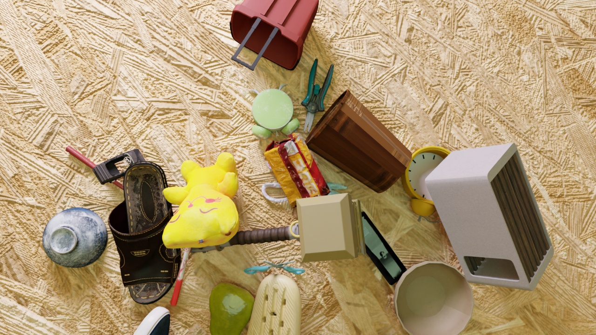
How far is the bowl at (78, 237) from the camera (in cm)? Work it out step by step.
Opposite edges: (42, 237), (107, 237)
Real size across the view ≈ 12.0 cm
Size in pixels = 107 - 42 = 65 px
Focal length ≈ 430 px
Depth = focal length · real size / size in pixels = 430 · 12.0 / 65 = 79.4 cm
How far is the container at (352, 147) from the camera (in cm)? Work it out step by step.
Opposite edges: (323, 114), (394, 183)
Real size across the view ≈ 18.5 cm
Size in pixels = √((394 - 323)² + (183 - 114)²) = 99 px
Depth = focal length · real size / size in pixels = 430 · 18.5 / 99 = 80.4 cm
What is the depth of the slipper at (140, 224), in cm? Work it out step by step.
Opposite edges: (130, 166), (157, 301)
Real size across the view ≈ 25.1 cm
Size in pixels = √((157 - 130)² + (301 - 166)²) = 138 px
Depth = focal length · real size / size in pixels = 430 · 25.1 / 138 = 78.2 cm
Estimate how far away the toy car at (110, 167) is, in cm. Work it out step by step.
Opposite edges: (96, 177), (142, 155)
Real size across the view ≈ 9.4 cm
Size in pixels = √((142 - 96)² + (177 - 155)²) = 51 px
Depth = focal length · real size / size in pixels = 430 · 9.4 / 51 = 79.3 cm
